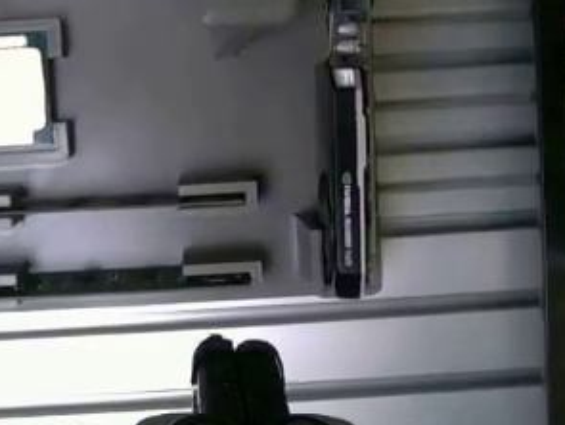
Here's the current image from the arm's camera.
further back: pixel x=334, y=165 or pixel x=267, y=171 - pixel x=267, y=171
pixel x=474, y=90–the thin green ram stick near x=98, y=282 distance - 7.8 in
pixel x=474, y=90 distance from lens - 14.6 in
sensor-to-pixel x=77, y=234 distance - 13.6 in
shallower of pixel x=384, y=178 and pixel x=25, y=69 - pixel x=25, y=69
